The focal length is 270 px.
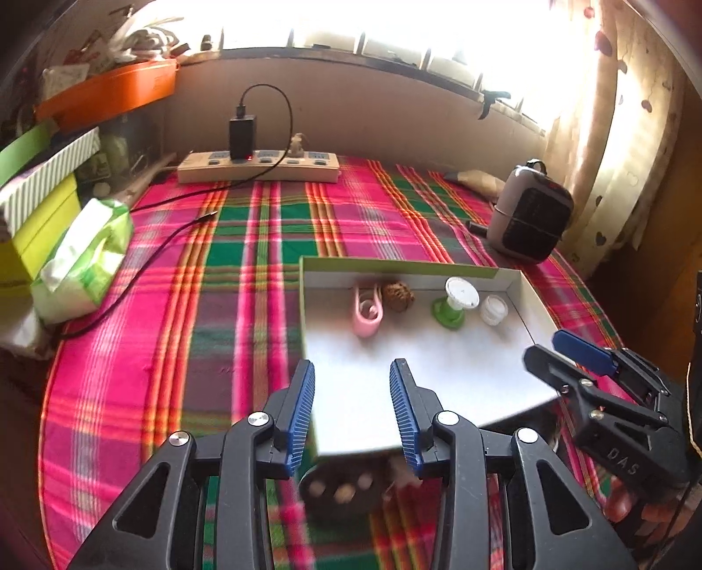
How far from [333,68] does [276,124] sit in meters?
0.161

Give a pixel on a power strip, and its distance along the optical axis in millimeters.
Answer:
(259, 169), 346 millimeters

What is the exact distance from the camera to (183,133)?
1.297 ft

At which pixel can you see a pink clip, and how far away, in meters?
(367, 314), 0.209 meters

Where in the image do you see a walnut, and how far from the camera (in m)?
(397, 296), 0.214 m

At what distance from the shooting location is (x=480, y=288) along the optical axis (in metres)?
0.270

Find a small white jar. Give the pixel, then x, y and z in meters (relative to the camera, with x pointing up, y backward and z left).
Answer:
[494,309], at (-0.011, -0.236, -0.139)

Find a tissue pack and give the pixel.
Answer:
[84, 268]

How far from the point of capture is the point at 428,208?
1.291 feet

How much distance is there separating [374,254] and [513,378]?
187mm

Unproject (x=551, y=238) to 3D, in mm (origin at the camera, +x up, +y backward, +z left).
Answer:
(85, -301, -287)

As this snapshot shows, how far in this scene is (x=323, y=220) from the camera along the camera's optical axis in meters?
0.308

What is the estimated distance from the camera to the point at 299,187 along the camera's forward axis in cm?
35.5

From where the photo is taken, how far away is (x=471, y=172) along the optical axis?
49.8cm

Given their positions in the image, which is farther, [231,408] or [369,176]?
[369,176]

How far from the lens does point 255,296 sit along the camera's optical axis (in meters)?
0.217

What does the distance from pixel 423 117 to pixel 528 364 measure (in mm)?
540

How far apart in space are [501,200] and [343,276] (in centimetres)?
25.0

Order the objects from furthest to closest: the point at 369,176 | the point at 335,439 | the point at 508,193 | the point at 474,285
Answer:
the point at 369,176 → the point at 508,193 → the point at 474,285 → the point at 335,439

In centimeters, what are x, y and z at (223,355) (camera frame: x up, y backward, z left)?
(-4.1, -17.6, 9.2)

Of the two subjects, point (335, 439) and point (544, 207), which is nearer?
point (335, 439)

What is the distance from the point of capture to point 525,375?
21.0 centimetres
